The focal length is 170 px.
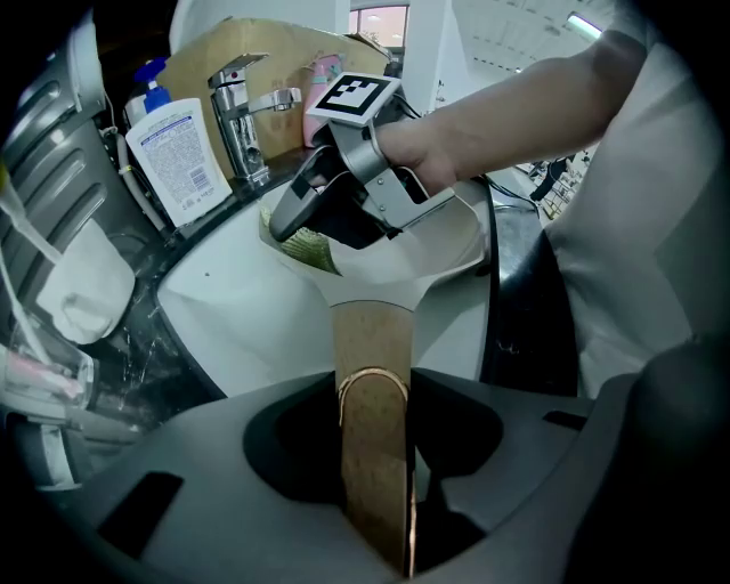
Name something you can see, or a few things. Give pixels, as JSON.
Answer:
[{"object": "handle", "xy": [367, 342]}]

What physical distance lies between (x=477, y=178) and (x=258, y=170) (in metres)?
0.395

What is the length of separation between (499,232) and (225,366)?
32.9cm

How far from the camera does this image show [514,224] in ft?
0.610

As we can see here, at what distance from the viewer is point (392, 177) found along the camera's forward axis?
127 mm

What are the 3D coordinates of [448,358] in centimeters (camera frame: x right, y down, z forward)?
(7.0, 6.0, 13.3)

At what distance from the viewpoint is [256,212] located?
8.24 inches

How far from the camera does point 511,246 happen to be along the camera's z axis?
157 millimetres

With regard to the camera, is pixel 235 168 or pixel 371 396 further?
pixel 235 168

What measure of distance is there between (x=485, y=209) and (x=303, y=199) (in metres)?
0.257

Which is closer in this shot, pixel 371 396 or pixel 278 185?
pixel 371 396

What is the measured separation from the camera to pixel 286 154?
0.293 metres

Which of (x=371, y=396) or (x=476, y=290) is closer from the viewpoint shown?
(x=371, y=396)

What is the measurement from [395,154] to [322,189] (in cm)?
7.0

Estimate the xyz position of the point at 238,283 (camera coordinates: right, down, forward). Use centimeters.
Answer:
(-15.8, -0.6, 18.5)

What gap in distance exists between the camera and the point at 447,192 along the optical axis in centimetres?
12.1

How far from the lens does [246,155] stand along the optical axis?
19.6 centimetres

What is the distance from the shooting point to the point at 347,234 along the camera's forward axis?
185 mm
